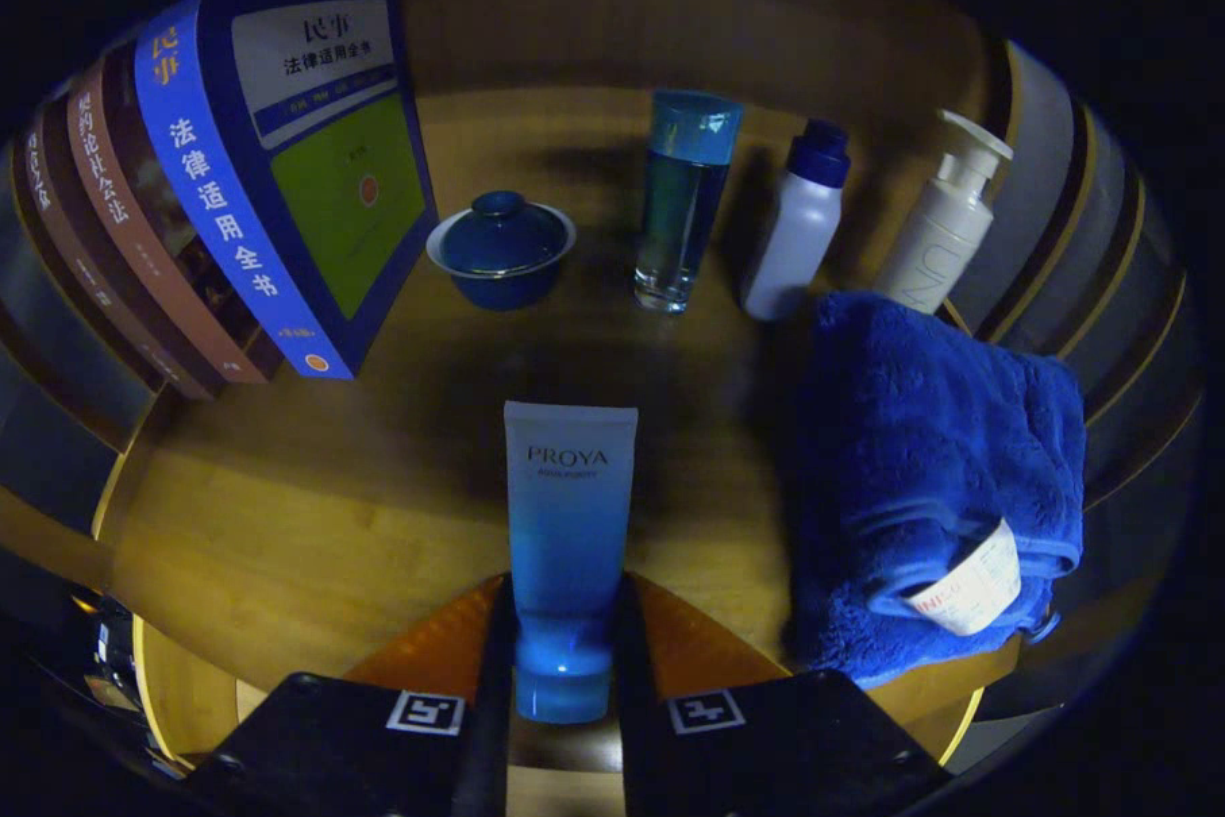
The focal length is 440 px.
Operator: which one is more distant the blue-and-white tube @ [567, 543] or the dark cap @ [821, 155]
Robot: the dark cap
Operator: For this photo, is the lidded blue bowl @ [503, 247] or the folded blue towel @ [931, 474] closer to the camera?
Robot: the folded blue towel
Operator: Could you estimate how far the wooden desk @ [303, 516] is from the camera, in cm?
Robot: 16.6 centimetres
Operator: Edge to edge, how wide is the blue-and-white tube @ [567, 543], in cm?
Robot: 3.0 centimetres
